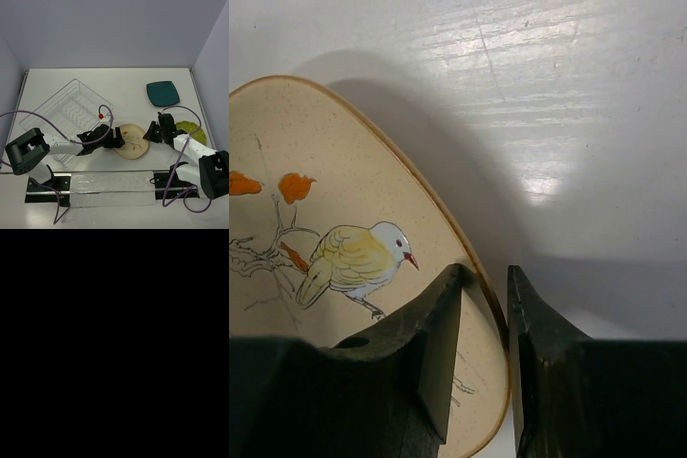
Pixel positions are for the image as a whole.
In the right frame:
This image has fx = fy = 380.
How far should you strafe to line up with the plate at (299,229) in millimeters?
90 millimeters to the left
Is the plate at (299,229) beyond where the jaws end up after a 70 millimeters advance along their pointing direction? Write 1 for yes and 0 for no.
0
